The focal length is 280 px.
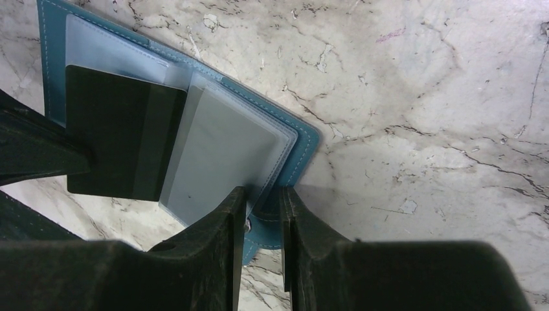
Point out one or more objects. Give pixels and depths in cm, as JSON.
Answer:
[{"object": "dark credit card", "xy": [123, 138], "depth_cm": 15.3}]

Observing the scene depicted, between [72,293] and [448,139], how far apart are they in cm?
12.9

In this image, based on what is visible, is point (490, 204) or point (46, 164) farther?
point (46, 164)

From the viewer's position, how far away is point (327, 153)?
0.138 m

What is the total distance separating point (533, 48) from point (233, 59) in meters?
0.118

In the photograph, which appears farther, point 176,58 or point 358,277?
point 176,58

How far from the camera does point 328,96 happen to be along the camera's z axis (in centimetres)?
12.8

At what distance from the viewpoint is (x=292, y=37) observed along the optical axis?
12.4 cm

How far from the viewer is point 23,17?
7.08 inches

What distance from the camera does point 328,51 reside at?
0.121 meters

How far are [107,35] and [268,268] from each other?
0.164 m

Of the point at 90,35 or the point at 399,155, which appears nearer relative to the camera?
the point at 399,155

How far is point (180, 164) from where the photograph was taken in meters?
0.162

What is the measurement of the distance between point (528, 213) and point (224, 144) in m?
0.139

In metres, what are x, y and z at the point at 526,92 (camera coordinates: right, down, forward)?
(0.091, -0.023, 0.101)

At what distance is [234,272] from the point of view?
0.316 ft

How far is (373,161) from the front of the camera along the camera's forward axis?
13.1 cm

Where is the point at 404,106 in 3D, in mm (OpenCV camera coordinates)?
(54, -21, 117)
